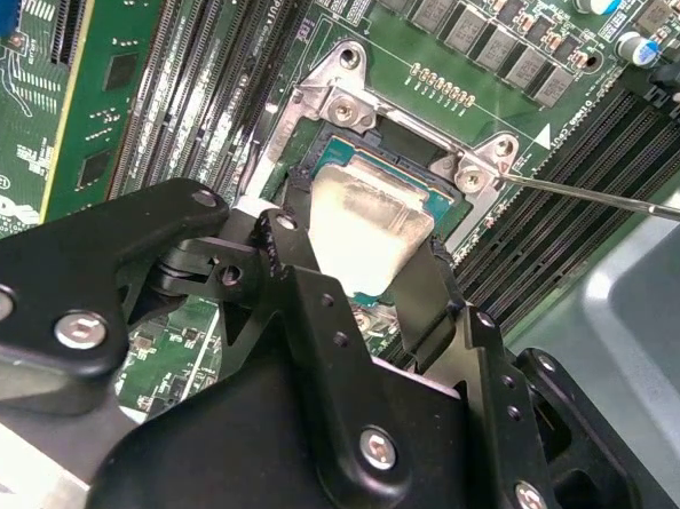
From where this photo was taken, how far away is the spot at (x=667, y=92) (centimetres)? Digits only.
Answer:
12
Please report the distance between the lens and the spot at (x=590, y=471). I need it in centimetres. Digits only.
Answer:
9
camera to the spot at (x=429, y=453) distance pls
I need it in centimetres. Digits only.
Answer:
8
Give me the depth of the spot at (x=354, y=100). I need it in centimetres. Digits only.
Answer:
13
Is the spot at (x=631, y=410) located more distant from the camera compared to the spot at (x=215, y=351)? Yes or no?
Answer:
No
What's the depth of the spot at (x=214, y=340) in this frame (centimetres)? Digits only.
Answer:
19
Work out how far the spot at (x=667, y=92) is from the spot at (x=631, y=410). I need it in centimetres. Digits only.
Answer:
9
